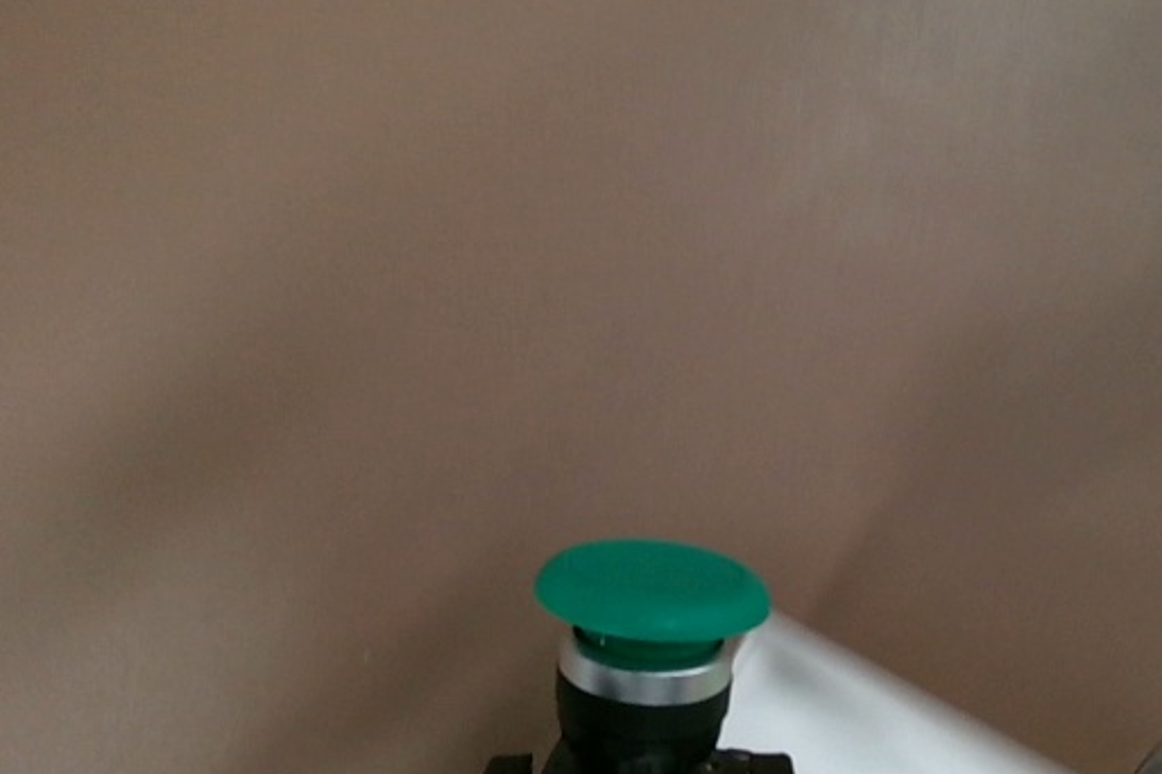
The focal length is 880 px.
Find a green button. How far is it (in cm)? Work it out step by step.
Pixel: (653, 603)
Edge pixels: (544, 604), (769, 604)
Apparent size = 769 − 544 = 225 px
Real size ≈ 3.7 cm
Distance from the camera = focal length × real size / apparent size = 880 × 3.7 / 225 = 14.5 cm
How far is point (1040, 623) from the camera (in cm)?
31.1
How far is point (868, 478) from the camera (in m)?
0.308
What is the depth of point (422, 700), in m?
0.332
